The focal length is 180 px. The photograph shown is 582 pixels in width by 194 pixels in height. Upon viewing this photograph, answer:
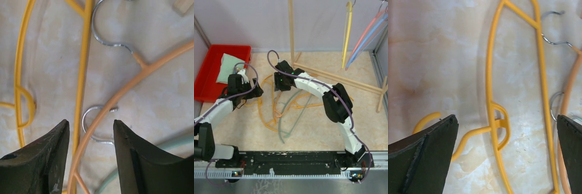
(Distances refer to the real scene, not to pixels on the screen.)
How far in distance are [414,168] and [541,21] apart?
0.239 meters

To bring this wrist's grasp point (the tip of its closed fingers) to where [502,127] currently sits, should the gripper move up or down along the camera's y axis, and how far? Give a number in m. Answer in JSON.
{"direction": "down", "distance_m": 0.023}

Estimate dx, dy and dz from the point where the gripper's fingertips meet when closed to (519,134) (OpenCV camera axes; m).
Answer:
(0.030, 0.033, 0.094)

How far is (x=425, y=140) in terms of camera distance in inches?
3.84

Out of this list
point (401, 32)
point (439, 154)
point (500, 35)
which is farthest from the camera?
point (500, 35)

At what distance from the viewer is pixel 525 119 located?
0.797 ft

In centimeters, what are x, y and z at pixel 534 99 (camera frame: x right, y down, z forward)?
(7.1, 0.3, 24.4)

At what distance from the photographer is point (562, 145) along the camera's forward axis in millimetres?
127

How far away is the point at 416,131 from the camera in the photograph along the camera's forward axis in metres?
0.191

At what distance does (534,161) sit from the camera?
249 millimetres

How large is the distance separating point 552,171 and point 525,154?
0.052 metres

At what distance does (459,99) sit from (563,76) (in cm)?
15.7

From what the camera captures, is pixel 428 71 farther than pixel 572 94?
No

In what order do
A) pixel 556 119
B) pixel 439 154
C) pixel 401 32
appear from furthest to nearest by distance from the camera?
pixel 556 119
pixel 401 32
pixel 439 154

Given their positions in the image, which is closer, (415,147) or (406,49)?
(415,147)

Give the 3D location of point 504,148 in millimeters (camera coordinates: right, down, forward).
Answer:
(27, 70, 239)

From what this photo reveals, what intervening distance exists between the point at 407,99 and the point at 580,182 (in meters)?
0.193

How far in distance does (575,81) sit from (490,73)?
0.455 feet

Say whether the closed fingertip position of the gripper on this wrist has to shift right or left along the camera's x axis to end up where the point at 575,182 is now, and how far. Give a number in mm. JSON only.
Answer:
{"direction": "right", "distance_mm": 38}

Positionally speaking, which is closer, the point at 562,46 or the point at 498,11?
the point at 498,11

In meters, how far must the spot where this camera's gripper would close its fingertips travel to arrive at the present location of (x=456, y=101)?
0.095

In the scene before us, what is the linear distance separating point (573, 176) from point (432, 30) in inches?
8.21

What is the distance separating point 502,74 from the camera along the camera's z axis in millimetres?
234

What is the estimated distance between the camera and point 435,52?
0.218 metres

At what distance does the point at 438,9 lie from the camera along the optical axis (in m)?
0.216

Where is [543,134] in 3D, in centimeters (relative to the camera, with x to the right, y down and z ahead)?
(8.7, 5.5, 24.9)

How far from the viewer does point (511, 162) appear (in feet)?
0.794
